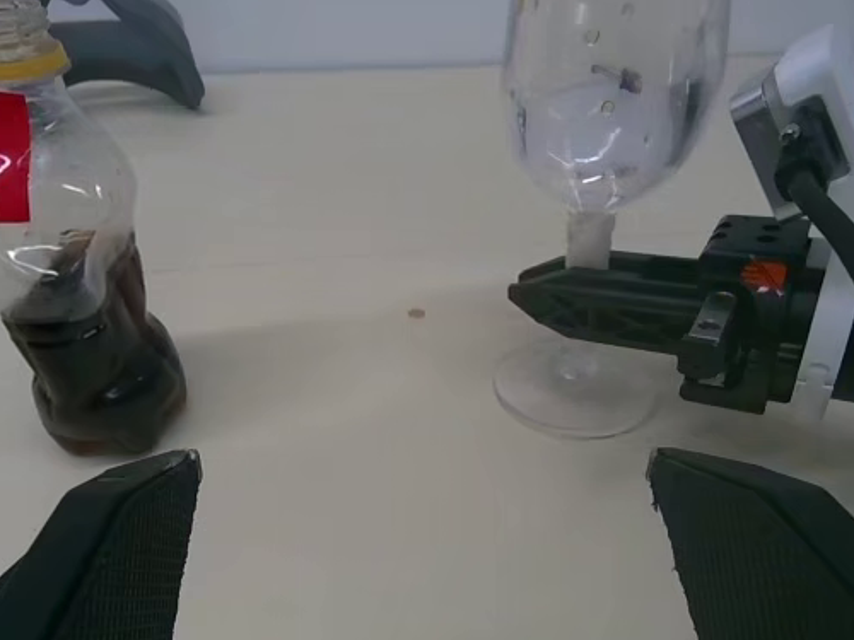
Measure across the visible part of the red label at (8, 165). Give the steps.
True span ≈ 3.7 cm
Endpoints: (5, 93), (11, 223)
Span in pixels = sqrt((11 - 5)^2 + (223 - 93)^2) = 130 px
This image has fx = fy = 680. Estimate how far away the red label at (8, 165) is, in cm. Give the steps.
Distance = focal length * true span / span in pixels = 680 * 3.7 / 130 = 19.4 cm
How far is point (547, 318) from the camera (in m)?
0.263
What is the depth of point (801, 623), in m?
0.068
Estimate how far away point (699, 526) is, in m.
0.089
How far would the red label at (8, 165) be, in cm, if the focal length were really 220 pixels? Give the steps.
Distance = focal length * true span / span in pixels = 220 * 3.7 / 130 = 6.3 cm
